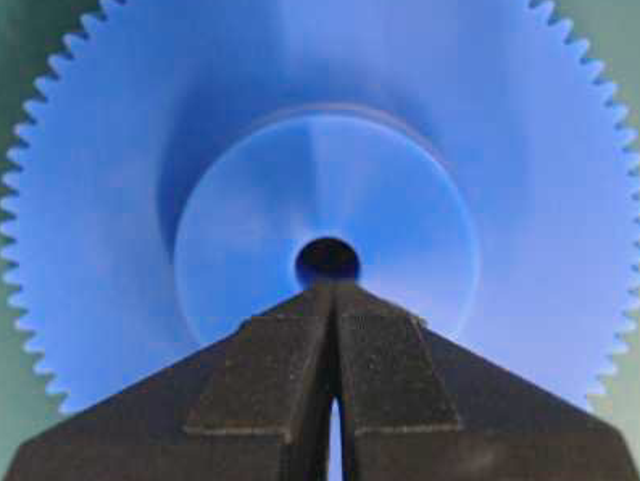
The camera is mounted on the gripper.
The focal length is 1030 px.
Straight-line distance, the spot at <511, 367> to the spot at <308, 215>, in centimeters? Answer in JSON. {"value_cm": 5.3}
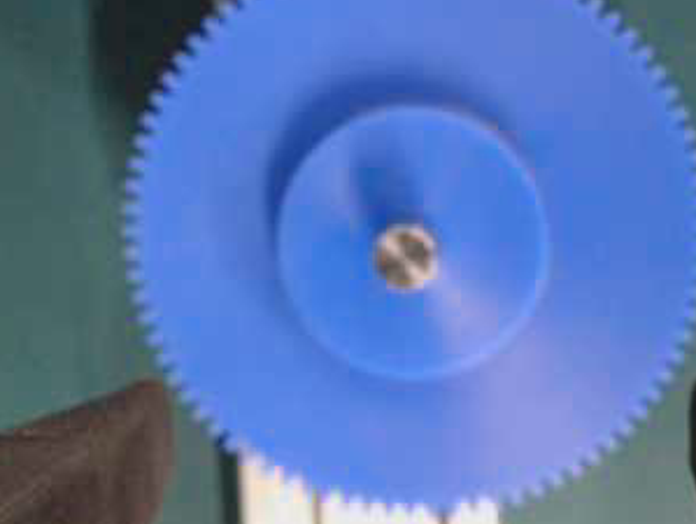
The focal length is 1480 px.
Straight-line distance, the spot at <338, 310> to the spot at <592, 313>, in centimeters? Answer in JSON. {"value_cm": 5.0}
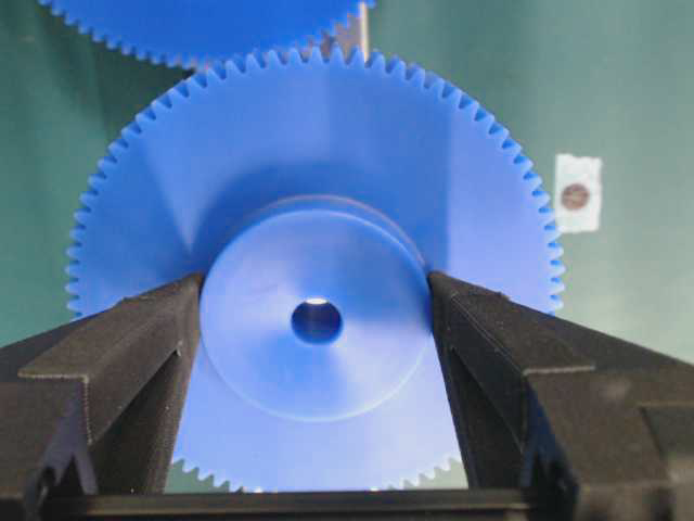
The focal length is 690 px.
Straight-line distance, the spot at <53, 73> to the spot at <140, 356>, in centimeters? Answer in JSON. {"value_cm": 17.9}
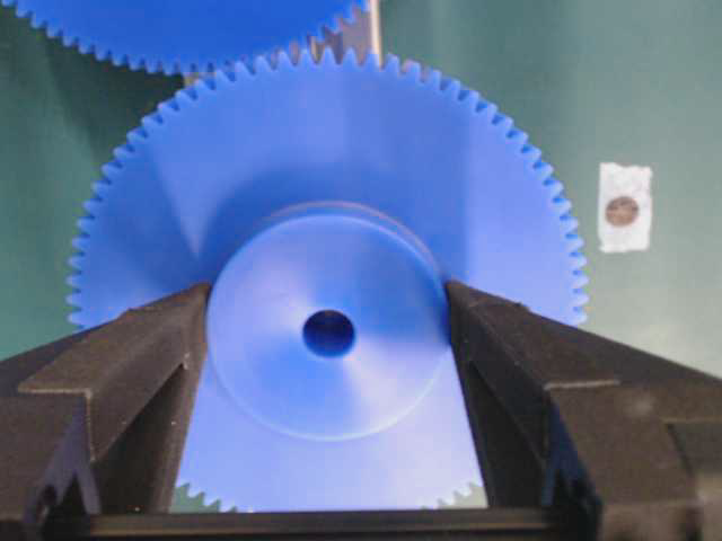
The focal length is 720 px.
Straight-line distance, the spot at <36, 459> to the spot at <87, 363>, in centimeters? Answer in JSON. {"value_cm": 2.8}
